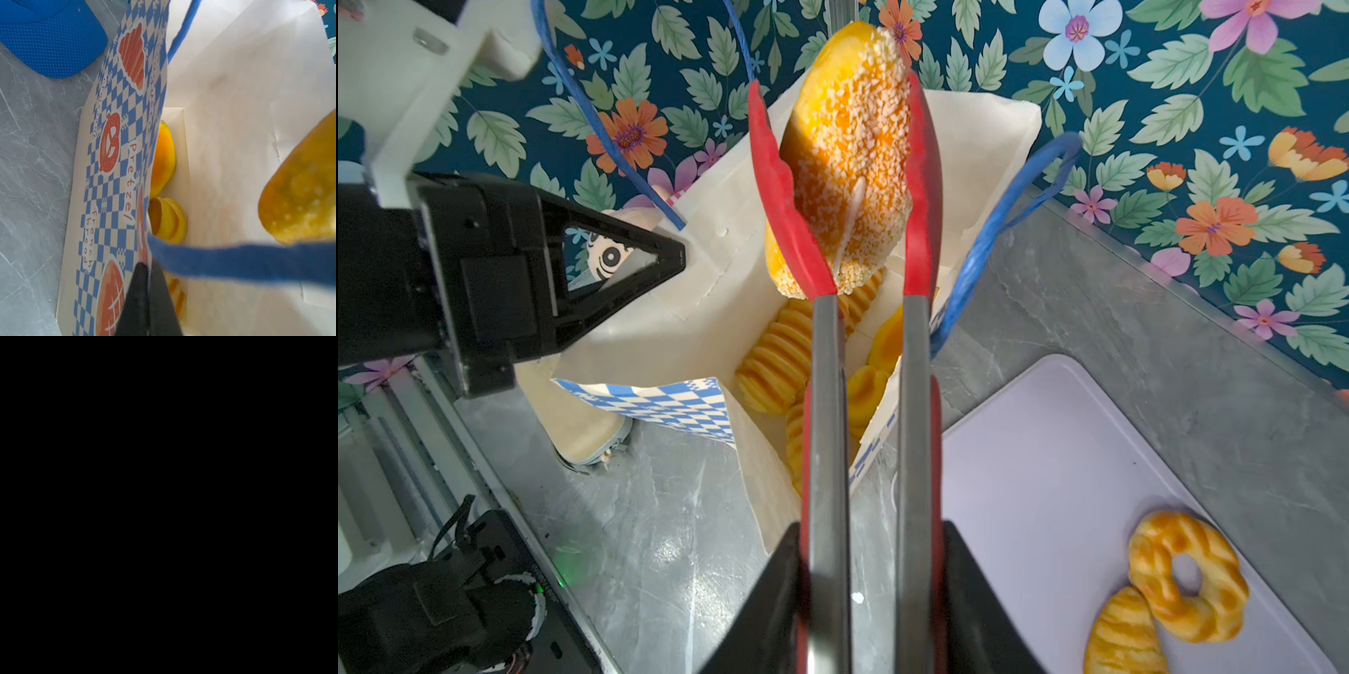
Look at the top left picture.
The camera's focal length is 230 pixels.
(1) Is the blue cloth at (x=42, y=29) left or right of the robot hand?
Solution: Left
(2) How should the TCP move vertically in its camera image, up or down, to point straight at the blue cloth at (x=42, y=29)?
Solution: Up
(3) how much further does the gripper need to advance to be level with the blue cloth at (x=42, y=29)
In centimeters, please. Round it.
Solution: 33 centimetres
